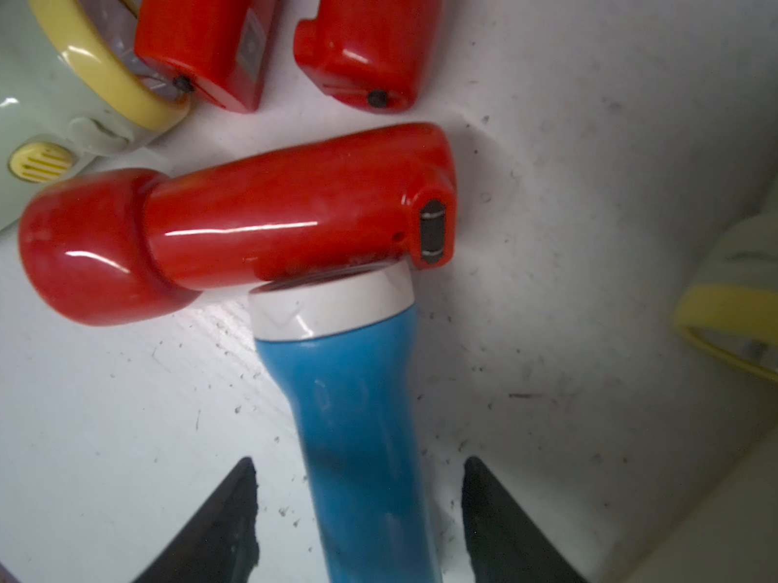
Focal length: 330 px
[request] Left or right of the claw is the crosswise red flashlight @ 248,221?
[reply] Left
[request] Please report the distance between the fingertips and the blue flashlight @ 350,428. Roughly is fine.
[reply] 2 cm
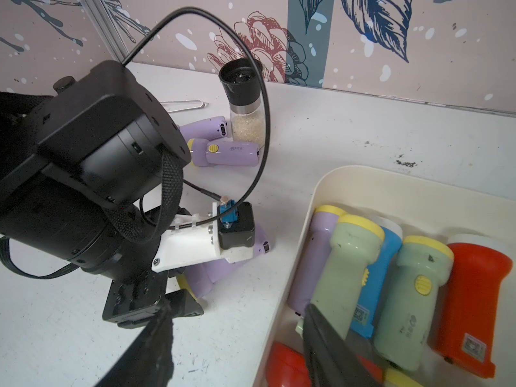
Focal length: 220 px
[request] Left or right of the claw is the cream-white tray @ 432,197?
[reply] Right
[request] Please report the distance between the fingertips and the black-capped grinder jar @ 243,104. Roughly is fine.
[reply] 28 cm
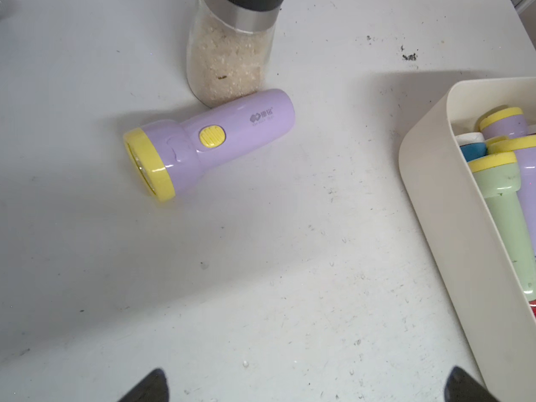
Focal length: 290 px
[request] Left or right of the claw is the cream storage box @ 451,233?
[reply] Right
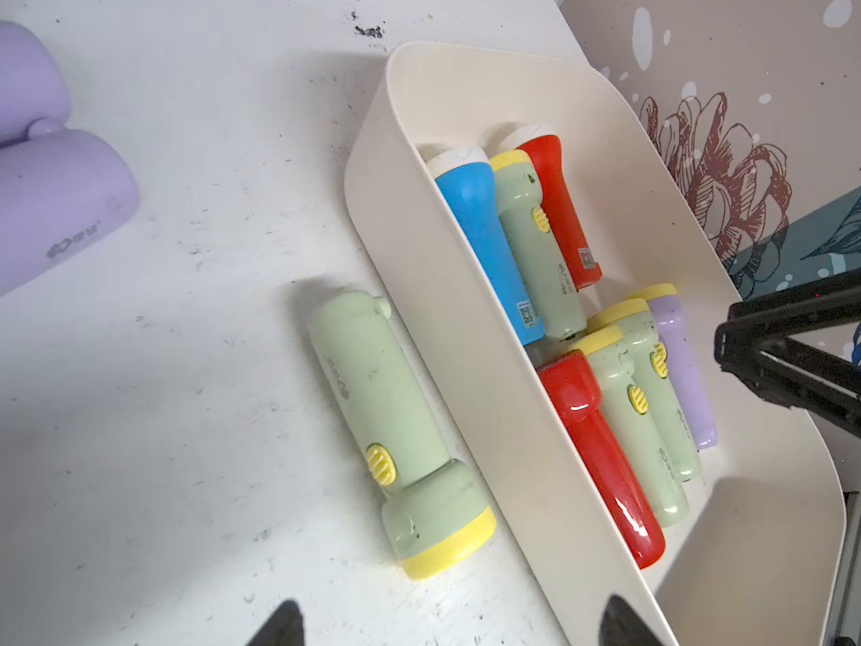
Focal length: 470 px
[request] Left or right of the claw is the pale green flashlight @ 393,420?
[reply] Left
